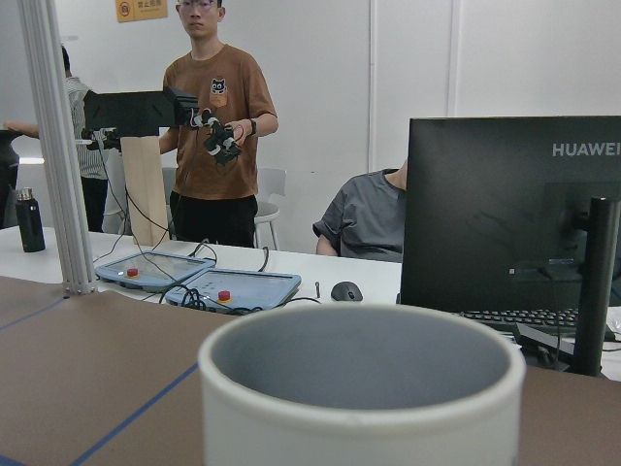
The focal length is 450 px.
Give me the range from the camera to the spot at (261,343). In centimetres, please. Digits only. Answer: 15.1
What is the distance between the camera and the spot at (428,88)? In centimetres, please. Digits only. Answer: 240.1
Report the depth value at the monitor near (504,223). In centimetres, please. Digits only. Answer: 70.6
Find the depth of the spot at (393,242). In centimetres, please. Digits only. Answer: 154.6
